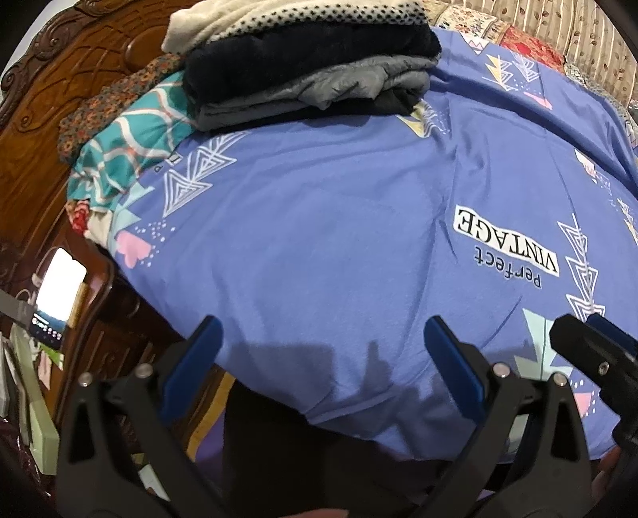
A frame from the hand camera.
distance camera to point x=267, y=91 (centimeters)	31.2
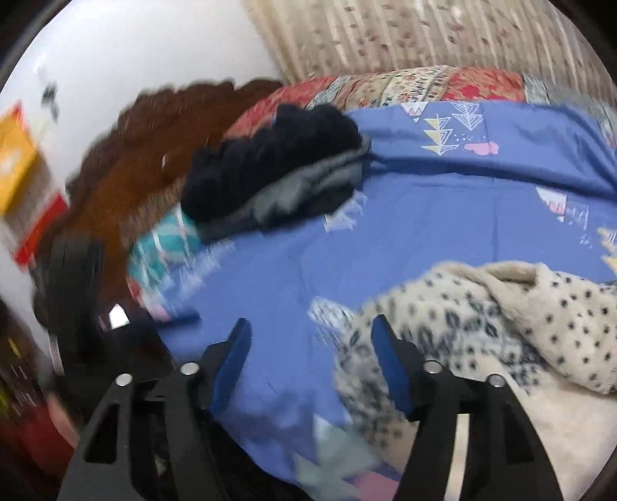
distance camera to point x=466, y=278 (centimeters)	21.1
